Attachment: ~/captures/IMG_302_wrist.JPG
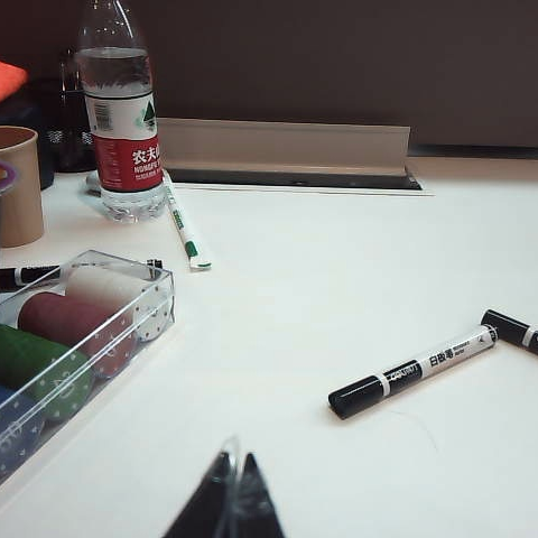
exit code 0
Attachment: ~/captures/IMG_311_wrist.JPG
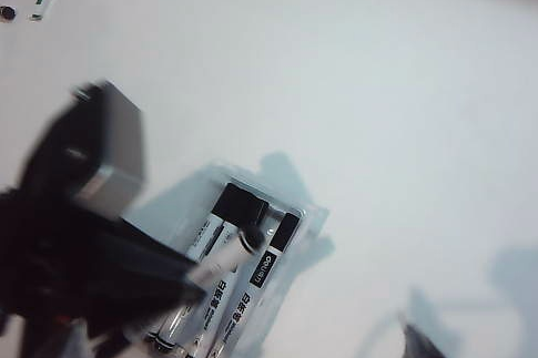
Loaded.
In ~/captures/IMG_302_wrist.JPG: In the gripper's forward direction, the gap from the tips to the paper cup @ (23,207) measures 362mm.
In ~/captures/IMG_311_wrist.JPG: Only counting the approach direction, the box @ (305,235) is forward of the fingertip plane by 254mm.
